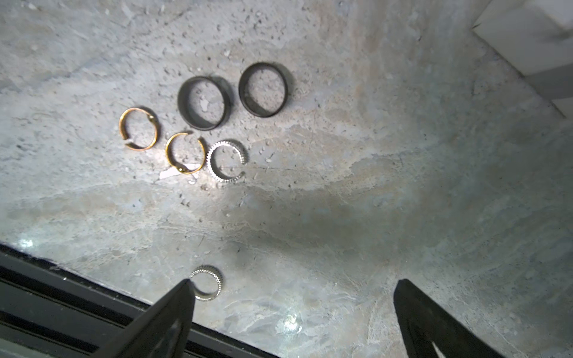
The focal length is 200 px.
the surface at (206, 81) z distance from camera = 10 cm.
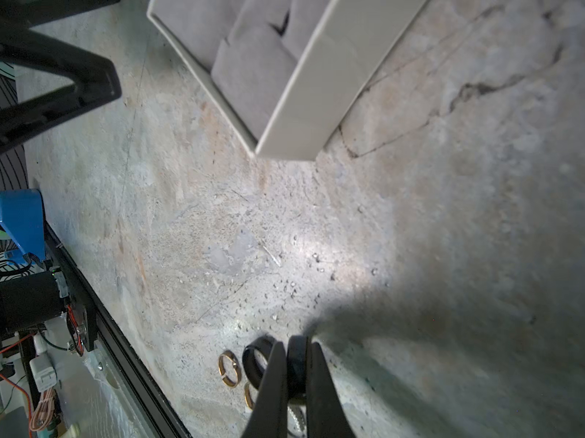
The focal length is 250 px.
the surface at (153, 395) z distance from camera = 23 cm.
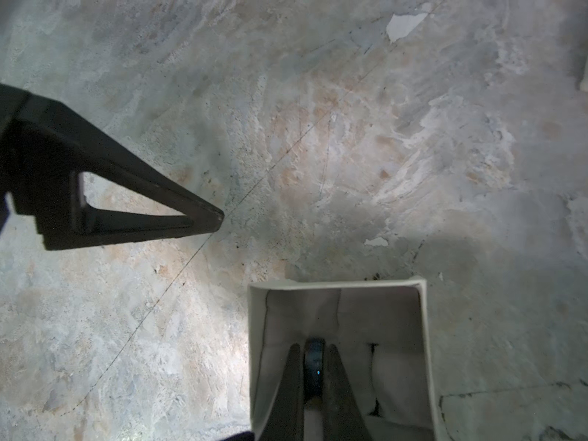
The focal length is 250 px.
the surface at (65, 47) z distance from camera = 26 cm.
